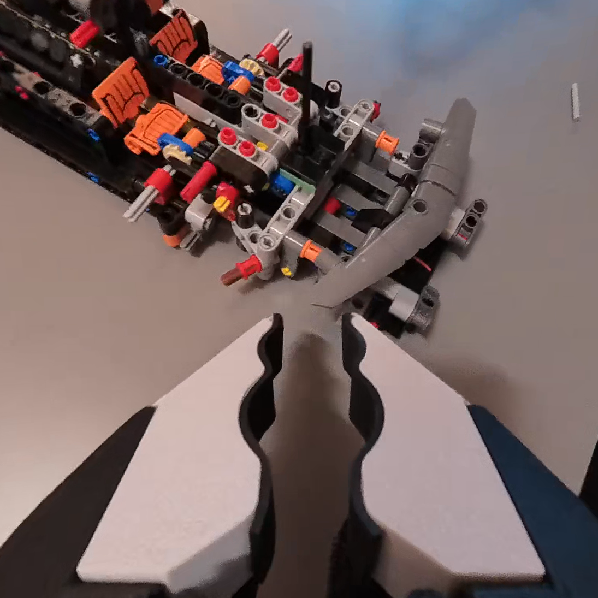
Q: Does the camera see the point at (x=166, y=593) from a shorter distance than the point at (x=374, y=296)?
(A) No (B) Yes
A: B
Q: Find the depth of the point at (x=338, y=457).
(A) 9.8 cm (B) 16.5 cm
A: B
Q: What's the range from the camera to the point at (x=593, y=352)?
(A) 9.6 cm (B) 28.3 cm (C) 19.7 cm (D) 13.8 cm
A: C
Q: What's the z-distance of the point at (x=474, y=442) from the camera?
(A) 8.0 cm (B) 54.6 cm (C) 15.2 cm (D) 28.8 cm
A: A
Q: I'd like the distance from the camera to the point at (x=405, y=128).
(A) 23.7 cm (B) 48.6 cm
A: A
